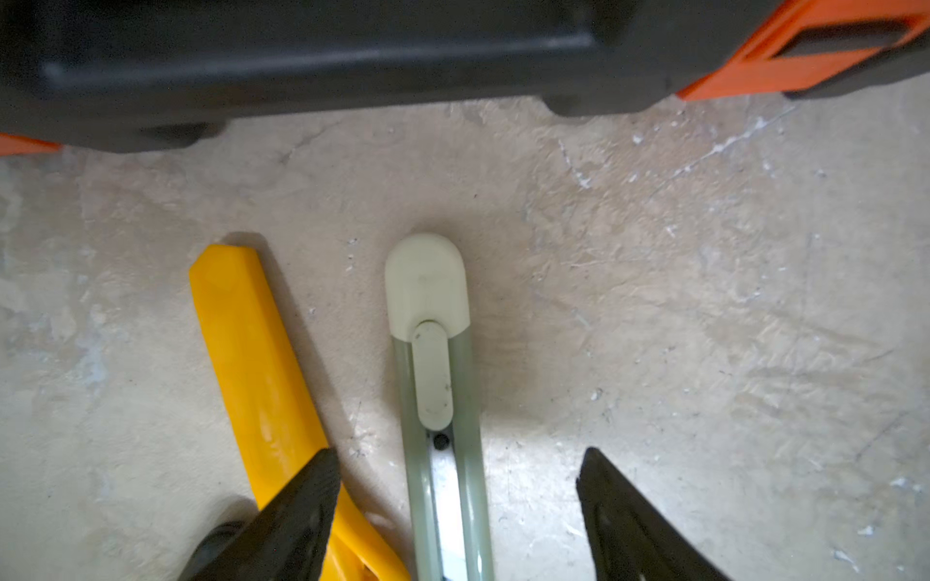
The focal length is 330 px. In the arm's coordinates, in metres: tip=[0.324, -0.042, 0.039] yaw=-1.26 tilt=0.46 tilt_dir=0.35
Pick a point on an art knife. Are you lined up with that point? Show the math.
Art knife: pixel (432, 361)
Spot straight below the gripper: (462, 445)
Error right in the picture ≈ -0.010 m
Error up in the picture ≈ 0.027 m
Picture right, in the arm's axes = (cos(yaw), sin(yaw)) = (cos(-1.26), sin(-1.26)) = (0.306, -0.952)
Picture up, in the arm's axes = (-sin(yaw), cos(yaw)) = (0.952, 0.306)
Move = error right × picture right + error up × picture up = -0.010 × (0.306, -0.952) + 0.027 × (0.952, 0.306) = (0.023, 0.018) m
Goal = tip + move = (0.324, -0.042) + (0.023, 0.018) = (0.347, -0.024) m
Distance to move = √(0.023² + 0.018²) = 0.029 m
Lined up (within 0.02 m)? 0.029 ≥ 0.02, so no
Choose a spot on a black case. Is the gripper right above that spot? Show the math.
Black case: pixel (352, 59)
Spot straight below the gripper: (462, 445)
Error right in the picture ≈ -0.022 m
Error up in the picture ≈ 0.095 m
Picture right, in the arm's axes = (cos(yaw), sin(yaw)) = (cos(-1.26), sin(-1.26)) = (0.306, -0.952)
Picture up, in the arm's axes = (-sin(yaw), cos(yaw)) = (0.952, 0.306)
Move = error right × picture right + error up × picture up = -0.022 × (0.306, -0.952) + 0.095 × (0.952, 0.306) = (0.084, 0.050) m
Goal = tip + move = (0.324, -0.042) + (0.084, 0.050) = (0.408, 0.008) m
Distance to move = √(0.084² + 0.050²) = 0.098 m
Lined up (within 0.02 m)? 0.098 ≥ 0.02, so no
